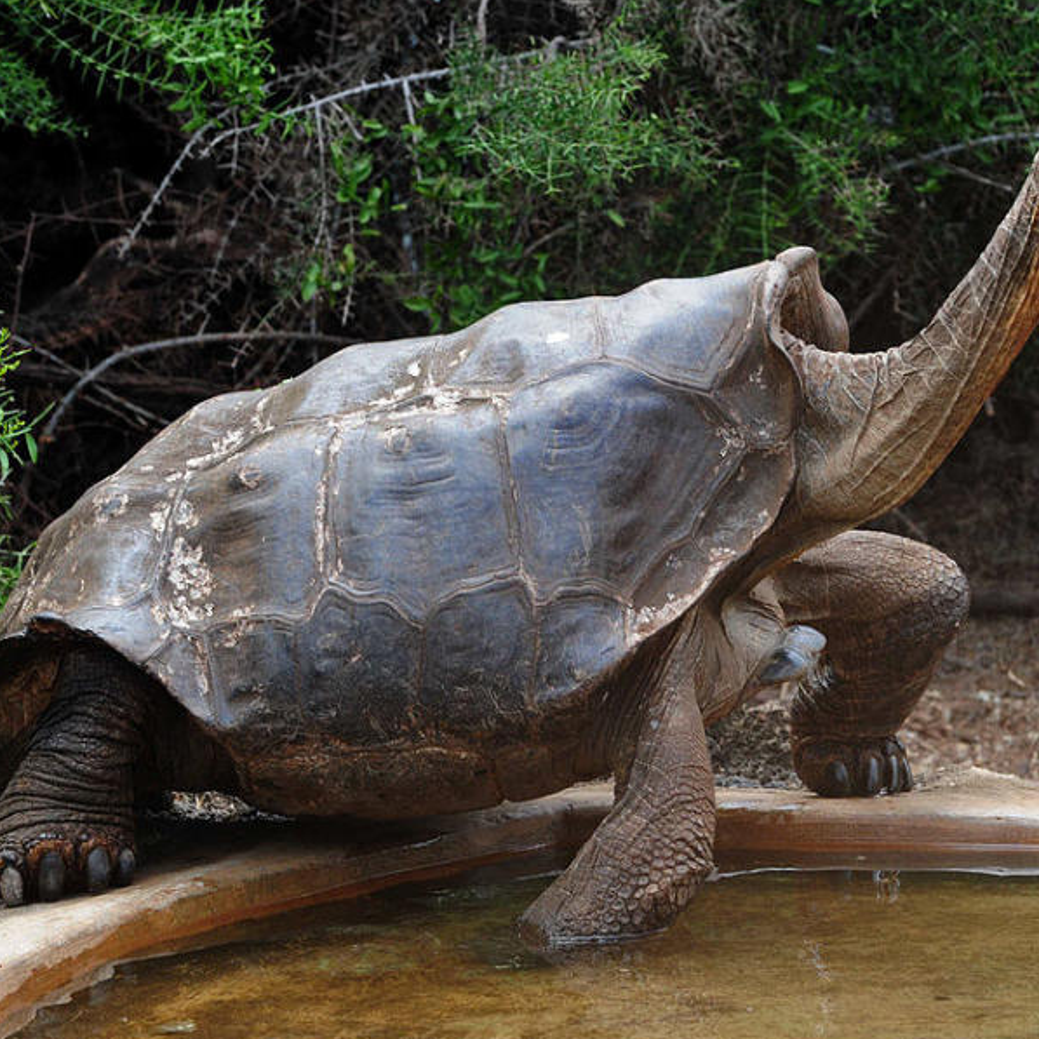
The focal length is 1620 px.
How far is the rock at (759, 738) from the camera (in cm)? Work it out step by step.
Edges: (755, 701), (754, 788)
Real size ~ 25.1 cm
Size in pixels = sqrt((755 - 754)**2 + (788 - 701)**2) = 87 px
Distance from the camera = focal length * real size / size in pixels = 1620 * 25.1 / 87 = 467.4 cm
